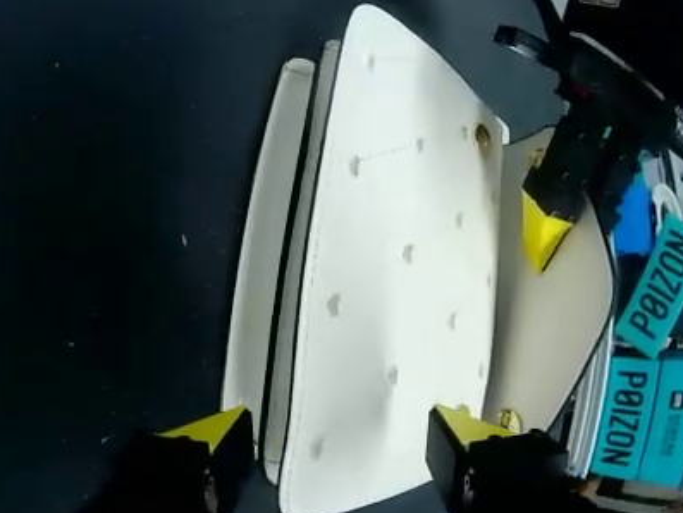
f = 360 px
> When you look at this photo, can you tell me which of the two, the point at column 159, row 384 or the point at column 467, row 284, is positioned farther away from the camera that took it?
The point at column 467, row 284
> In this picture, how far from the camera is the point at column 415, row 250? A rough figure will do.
Around 5 in
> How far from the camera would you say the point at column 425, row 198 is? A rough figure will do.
Around 6 in
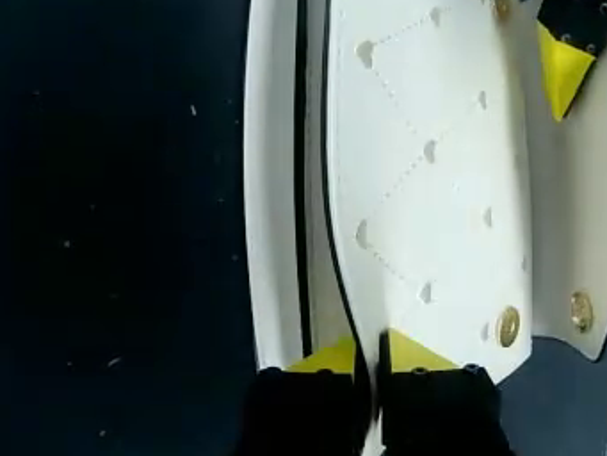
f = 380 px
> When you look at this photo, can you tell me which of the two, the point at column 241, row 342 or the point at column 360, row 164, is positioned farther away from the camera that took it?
The point at column 241, row 342
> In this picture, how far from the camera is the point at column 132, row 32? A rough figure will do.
Around 4 in
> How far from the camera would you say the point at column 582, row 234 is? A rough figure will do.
Around 5 in
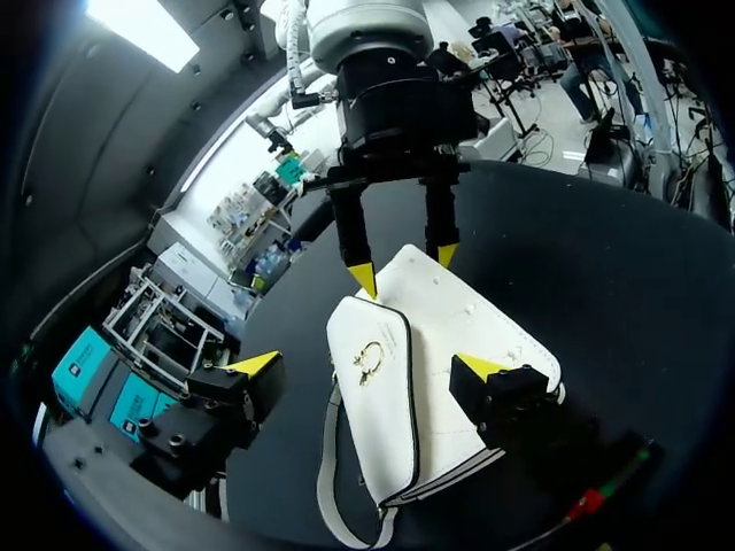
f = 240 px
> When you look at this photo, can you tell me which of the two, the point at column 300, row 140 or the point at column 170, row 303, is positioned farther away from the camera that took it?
The point at column 300, row 140
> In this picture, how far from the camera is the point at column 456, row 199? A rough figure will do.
Around 13 in
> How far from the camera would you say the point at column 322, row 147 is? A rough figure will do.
Around 166 in
